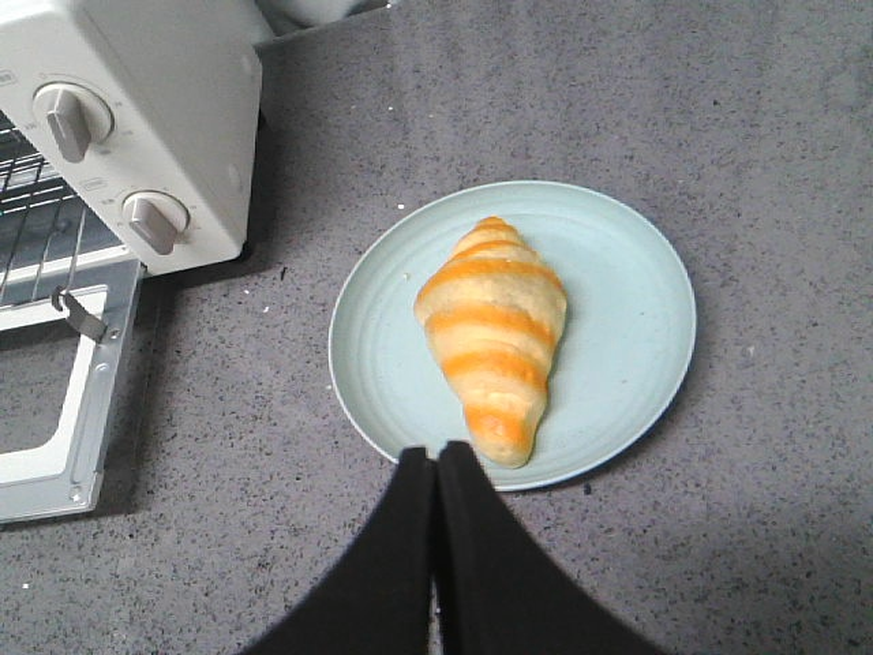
Give your best guess for how wide the bread is.
Options: 1.8 centimeters | 15.6 centimeters | 7.6 centimeters | 3.8 centimeters
7.6 centimeters
How far is the bread at (494, 332) from the pale green plate at (628, 343)?
Options: 3.6 centimeters | 7.9 centimeters
7.9 centimeters
